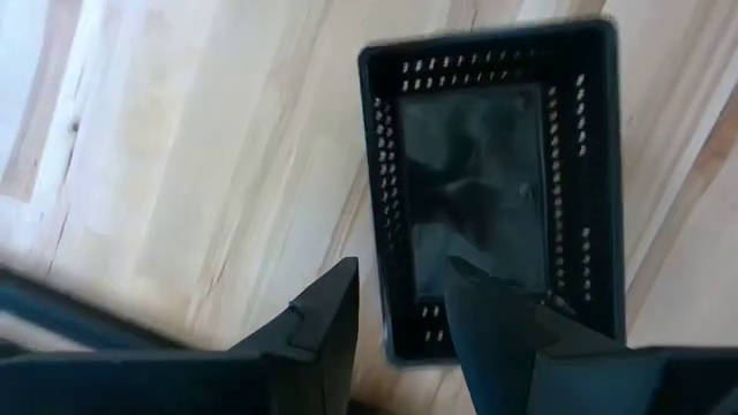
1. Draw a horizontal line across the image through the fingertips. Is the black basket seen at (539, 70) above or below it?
Above
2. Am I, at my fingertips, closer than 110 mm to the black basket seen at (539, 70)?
No
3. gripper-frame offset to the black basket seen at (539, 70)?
82 mm to the right, 58 mm up, 124 mm forward
